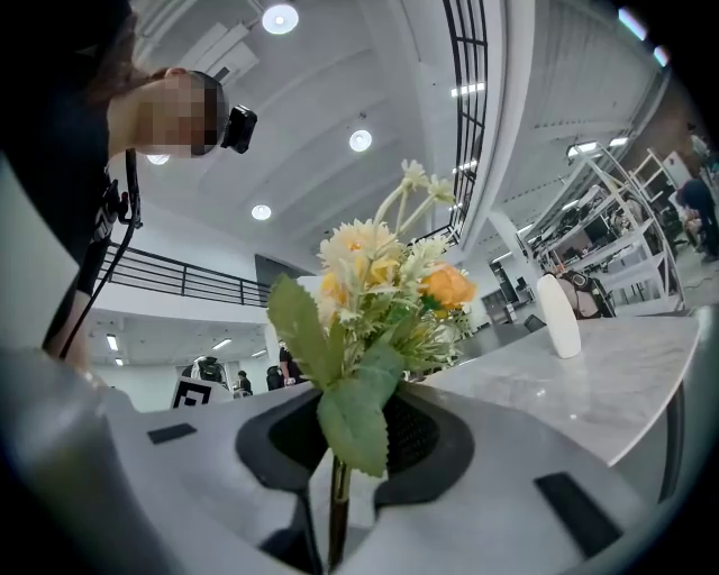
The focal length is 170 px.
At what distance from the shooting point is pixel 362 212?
6.237 metres

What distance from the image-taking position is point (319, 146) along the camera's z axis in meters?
3.564

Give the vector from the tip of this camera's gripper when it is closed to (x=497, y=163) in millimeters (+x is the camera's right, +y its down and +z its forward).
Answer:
(1882, -1836, 1495)

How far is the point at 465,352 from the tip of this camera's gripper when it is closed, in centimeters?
407.9

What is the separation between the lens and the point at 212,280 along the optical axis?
3256mm

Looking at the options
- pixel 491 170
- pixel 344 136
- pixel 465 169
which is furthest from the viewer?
pixel 344 136

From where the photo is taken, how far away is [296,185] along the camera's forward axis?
440.9cm

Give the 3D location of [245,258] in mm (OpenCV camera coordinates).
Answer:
(-3511, -1052, 4565)

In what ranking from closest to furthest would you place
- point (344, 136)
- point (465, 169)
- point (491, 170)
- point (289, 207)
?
point (491, 170), point (465, 169), point (344, 136), point (289, 207)

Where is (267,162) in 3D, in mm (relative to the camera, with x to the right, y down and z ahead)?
(-2390, -3394, 3426)

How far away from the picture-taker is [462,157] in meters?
2.615

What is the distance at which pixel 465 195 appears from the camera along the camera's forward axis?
10.860 feet

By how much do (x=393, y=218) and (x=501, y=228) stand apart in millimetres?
4972

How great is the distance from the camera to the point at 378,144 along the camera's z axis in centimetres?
391.6

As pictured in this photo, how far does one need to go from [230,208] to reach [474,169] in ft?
20.661

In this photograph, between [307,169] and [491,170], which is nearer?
[491,170]

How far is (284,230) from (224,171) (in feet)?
9.472

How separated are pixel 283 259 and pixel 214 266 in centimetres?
246.9

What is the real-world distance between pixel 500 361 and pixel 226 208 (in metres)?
6.270

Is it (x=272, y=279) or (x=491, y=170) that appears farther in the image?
(x=272, y=279)

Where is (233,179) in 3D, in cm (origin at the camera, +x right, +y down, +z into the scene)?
(-335.5, -301.5, 334.9)

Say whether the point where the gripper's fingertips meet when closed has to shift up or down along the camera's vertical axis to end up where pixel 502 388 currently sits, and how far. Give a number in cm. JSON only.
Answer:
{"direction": "down", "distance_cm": 16.6}

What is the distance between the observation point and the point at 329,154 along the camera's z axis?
12.678 feet

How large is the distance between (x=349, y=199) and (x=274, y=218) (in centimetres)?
268.3

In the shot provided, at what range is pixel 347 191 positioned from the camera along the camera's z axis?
5.227 metres

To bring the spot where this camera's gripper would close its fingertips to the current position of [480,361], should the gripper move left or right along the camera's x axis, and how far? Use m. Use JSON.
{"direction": "right", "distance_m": 0.480}

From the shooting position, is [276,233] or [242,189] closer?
[242,189]
